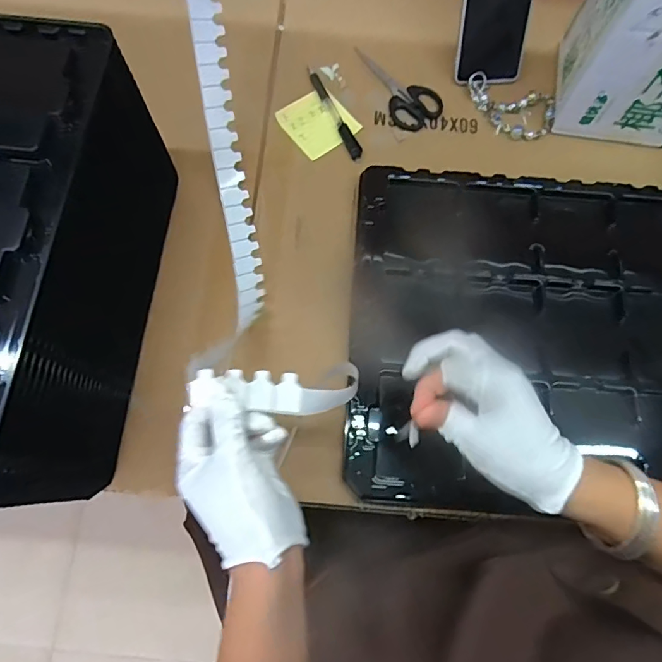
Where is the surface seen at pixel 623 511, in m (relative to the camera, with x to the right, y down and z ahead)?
(0.189, 0.116, 0.314)

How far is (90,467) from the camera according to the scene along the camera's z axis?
0.411 metres

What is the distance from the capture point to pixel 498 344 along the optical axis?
0.479 m

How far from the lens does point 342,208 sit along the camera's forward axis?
0.519 m

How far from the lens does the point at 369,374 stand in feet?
1.543

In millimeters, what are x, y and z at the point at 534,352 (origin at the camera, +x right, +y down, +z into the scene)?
(199, 21, 475)

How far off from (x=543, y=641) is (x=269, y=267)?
38.4cm

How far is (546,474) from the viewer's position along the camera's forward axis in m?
0.311

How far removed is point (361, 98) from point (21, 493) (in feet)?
1.701

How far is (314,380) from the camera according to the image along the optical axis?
47.2 centimetres

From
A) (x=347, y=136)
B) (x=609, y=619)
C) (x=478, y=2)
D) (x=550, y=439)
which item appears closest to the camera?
(x=609, y=619)

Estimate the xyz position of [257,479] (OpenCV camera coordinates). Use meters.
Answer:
(-0.049, 0.098, 0.322)

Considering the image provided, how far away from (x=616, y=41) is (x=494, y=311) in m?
0.275

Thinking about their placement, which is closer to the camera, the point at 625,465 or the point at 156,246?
the point at 625,465

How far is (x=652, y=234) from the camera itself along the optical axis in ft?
1.663

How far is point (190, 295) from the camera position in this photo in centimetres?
51.4

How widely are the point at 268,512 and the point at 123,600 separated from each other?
110.8 centimetres

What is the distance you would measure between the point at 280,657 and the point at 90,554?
1046mm

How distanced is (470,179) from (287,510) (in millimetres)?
384

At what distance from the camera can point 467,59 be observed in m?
0.705

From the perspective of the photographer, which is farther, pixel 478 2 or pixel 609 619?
pixel 478 2

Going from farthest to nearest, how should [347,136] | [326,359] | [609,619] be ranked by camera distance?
1. [347,136]
2. [326,359]
3. [609,619]

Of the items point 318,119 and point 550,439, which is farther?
point 318,119
